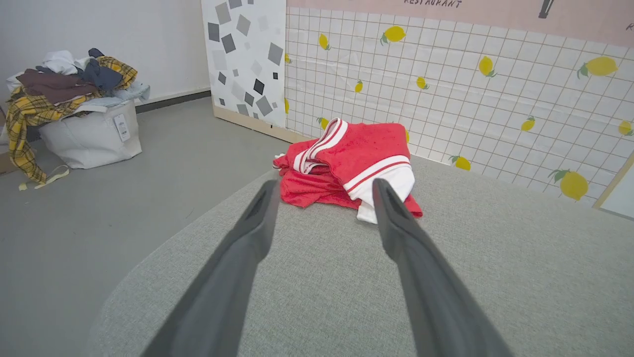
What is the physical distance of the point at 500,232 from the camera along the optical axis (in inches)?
11.76

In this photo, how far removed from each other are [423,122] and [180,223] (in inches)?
37.52

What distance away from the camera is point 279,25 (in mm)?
1048

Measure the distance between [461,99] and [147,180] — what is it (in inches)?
49.93

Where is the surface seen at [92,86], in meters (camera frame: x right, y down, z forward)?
(-0.890, -0.329, 0.924)

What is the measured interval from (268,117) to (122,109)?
2.160 ft

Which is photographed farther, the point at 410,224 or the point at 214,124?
the point at 214,124

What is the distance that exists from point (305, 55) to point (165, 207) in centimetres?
83.6

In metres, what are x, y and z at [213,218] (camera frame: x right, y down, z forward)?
(-0.138, 0.066, 0.323)

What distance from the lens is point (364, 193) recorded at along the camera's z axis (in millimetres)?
319

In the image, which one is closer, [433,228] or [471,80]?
[433,228]

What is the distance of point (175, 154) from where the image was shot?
1202mm

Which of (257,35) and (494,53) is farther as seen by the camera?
(257,35)

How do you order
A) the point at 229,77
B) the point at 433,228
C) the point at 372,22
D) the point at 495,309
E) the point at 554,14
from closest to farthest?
1. the point at 495,309
2. the point at 433,228
3. the point at 554,14
4. the point at 372,22
5. the point at 229,77

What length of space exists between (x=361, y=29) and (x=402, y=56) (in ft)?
0.606

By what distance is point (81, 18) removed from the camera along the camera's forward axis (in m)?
1.180

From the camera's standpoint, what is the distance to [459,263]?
25.6 cm

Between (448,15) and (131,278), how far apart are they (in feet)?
3.270

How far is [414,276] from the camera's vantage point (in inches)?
2.70

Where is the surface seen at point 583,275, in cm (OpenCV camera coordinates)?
(29.2, 11.7, 24.5)

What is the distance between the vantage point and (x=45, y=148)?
115.9cm

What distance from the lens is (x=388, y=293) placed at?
0.744ft

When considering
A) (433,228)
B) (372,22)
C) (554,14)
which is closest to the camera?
(433,228)
